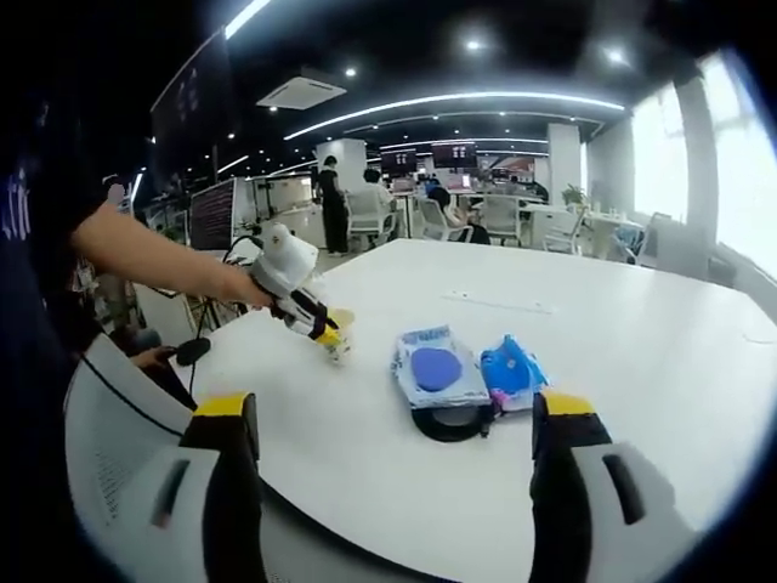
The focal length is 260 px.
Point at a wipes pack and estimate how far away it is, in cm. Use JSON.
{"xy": [425, 364], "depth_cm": 39.1}
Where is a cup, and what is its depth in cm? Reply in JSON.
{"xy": [339, 350], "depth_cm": 41.1}
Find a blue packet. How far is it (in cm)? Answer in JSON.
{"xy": [510, 371], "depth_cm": 34.6}
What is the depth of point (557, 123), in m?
3.90
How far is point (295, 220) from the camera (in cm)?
492.6
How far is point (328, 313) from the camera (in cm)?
42.8
